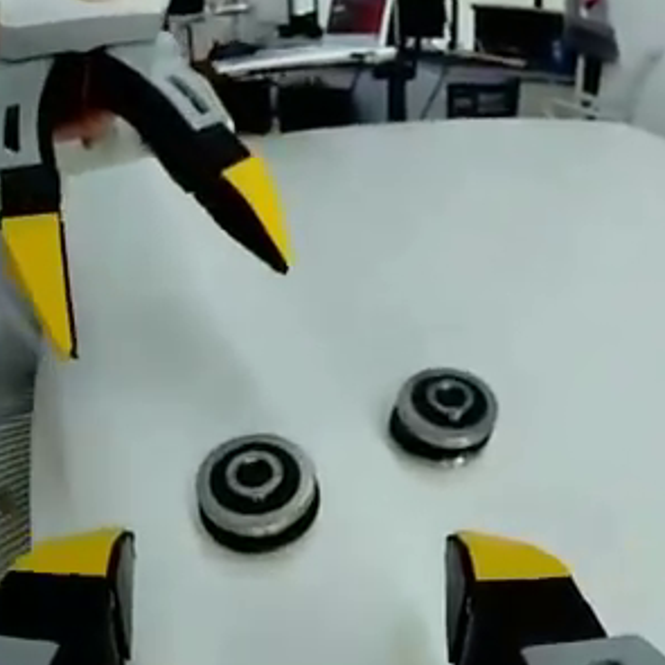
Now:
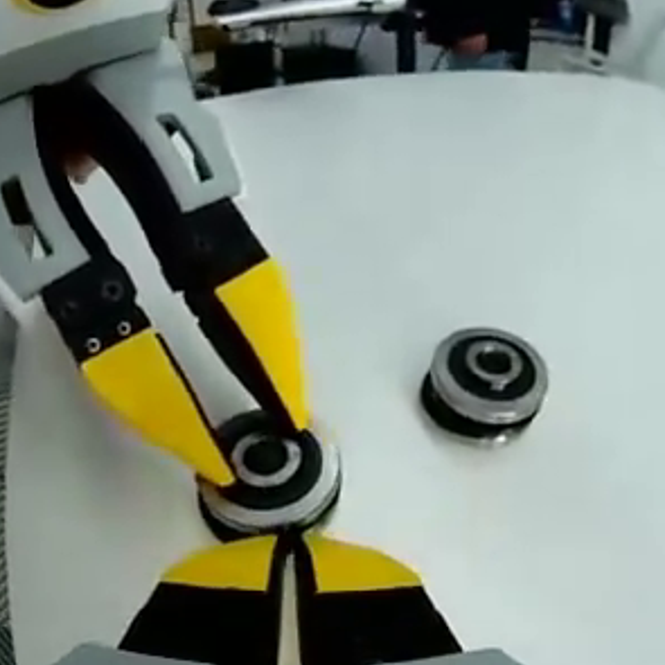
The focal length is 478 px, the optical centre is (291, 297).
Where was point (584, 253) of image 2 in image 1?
[551, 296]
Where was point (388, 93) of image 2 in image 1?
[379, 140]
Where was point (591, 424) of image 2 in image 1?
[544, 450]
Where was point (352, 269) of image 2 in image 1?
[335, 312]
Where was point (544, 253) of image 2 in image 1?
[512, 297]
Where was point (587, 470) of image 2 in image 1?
[537, 489]
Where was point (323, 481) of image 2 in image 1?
[300, 494]
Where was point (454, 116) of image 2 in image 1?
[438, 163]
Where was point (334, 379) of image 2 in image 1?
[315, 409]
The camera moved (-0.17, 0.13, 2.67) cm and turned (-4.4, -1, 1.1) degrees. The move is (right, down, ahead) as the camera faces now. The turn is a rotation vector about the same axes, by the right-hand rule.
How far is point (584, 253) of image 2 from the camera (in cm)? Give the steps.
In image 1: (551, 296)
Lens distortion: too large to triangulate
Estimated depth ≈ 23.4 cm
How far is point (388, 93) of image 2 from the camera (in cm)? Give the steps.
In image 1: (379, 140)
Lens distortion: too large to triangulate
Estimated depth ≈ 52.5 cm
